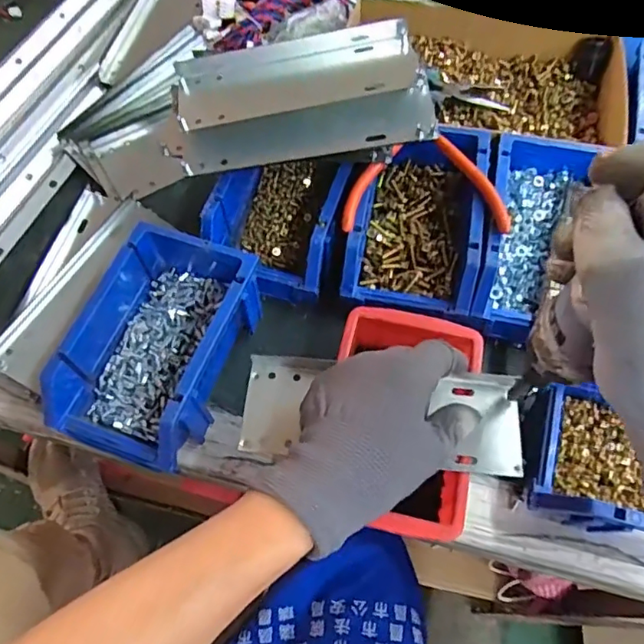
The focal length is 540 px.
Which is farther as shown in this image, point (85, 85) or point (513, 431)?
point (85, 85)

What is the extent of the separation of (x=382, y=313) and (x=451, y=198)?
145 millimetres

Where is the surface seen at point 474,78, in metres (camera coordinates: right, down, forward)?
(0.157, -0.251, 0.560)

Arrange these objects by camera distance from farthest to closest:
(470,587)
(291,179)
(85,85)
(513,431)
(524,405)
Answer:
(470,587)
(85,85)
(291,179)
(524,405)
(513,431)

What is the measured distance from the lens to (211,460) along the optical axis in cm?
39.7

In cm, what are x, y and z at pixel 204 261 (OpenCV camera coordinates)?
(-9.8, -5.0, 44.9)

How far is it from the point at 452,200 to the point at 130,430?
323mm

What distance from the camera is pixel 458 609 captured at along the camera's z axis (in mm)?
1021

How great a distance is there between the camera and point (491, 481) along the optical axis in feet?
1.28

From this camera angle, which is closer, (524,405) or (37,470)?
(524,405)

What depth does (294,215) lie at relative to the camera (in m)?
0.47

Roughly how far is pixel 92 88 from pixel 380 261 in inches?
14.02

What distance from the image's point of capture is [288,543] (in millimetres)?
269

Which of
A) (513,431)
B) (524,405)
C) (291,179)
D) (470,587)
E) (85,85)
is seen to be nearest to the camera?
(513,431)

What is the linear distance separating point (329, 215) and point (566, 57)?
339 millimetres

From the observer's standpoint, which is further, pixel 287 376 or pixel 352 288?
pixel 352 288

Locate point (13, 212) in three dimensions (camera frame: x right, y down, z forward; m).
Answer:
(-0.280, -0.099, 0.492)

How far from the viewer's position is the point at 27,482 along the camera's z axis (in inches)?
29.14

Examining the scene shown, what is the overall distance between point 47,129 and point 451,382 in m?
0.45

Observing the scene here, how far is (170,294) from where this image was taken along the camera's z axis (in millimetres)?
438

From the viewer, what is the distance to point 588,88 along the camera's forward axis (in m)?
0.54

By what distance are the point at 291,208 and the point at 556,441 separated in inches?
11.08

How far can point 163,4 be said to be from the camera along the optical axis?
618mm
